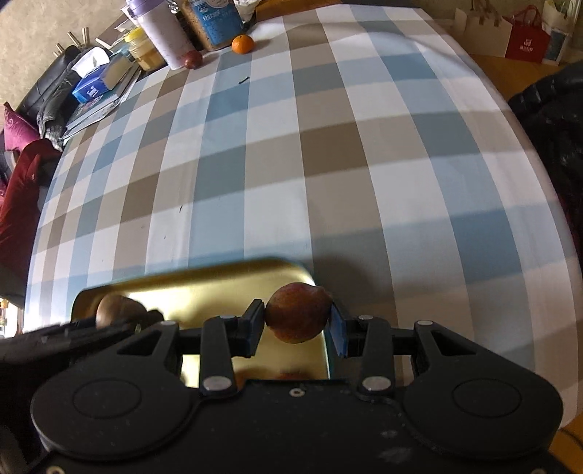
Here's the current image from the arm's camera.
distance camera to the reddish fruit at 297,313 (millimetres): 130
lens-to-spot at pixel 414,310 distance (millimetres): 203
farther target (the spot at pixel 383,350, the spot at pixel 292,373): spot at pixel 292,373
estimated 3D distance, the spot at pixel 520,136 to the reddish fruit at 297,313 (millimetres): 324
the spot at pixel 443,415 depth estimate (millimetres): 42
depth at the spot at pixel 336,21 (millimetres): 364
larger camera distance the spot at pixel 520,136 or the spot at pixel 260,52: spot at pixel 260,52
